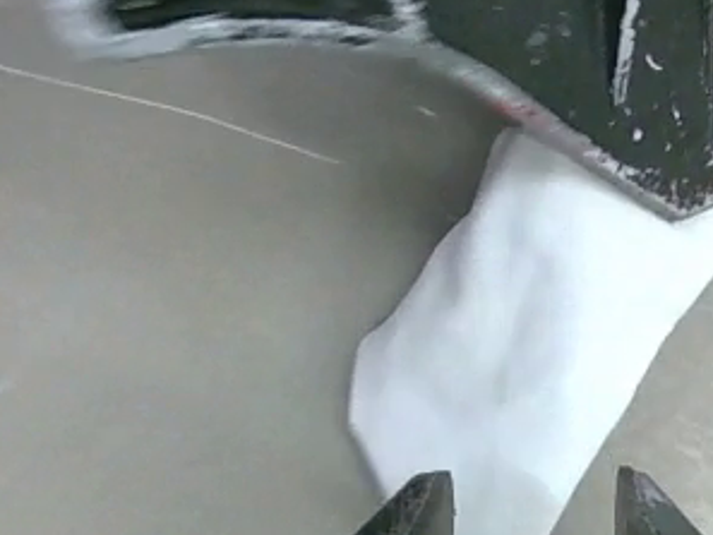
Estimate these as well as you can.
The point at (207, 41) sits 11.3cm from the camera.
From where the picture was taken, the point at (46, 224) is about 21.9cm away.
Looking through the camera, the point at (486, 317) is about 17.8cm away.
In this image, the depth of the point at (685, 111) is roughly 15.8cm.
